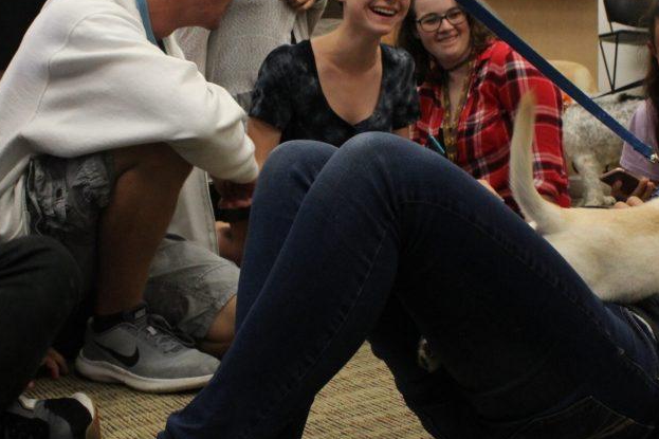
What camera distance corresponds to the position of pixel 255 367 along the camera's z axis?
2.93 feet

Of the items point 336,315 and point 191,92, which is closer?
point 336,315

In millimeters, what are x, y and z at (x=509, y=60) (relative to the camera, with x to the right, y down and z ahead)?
(436, -386, 2332)

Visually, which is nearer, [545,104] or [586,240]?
[586,240]

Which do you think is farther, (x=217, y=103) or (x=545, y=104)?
(x=545, y=104)

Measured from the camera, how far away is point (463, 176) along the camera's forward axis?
942 mm

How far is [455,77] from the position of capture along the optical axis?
2.48 metres

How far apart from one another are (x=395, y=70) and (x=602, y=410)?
143 centimetres

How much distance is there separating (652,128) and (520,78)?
1.06ft

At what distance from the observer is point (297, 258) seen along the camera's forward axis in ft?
2.93

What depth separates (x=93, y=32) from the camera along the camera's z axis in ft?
5.34

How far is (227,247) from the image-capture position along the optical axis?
236cm

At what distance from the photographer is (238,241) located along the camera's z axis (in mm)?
2322

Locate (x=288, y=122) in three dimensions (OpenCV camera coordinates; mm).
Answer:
(-95, -225, 2209)

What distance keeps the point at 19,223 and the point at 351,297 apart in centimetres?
94

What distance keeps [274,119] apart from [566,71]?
5.12 feet

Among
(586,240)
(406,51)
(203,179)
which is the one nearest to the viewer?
(586,240)

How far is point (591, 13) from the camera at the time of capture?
170 inches

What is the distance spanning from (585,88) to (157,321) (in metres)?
2.21

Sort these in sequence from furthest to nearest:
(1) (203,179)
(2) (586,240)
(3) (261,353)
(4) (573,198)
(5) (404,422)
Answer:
1. (4) (573,198)
2. (1) (203,179)
3. (5) (404,422)
4. (2) (586,240)
5. (3) (261,353)

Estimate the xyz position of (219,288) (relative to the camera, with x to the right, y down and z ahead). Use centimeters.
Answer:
(-21, 13, 186)

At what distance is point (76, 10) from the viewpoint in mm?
1649

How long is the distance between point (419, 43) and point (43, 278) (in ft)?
4.87
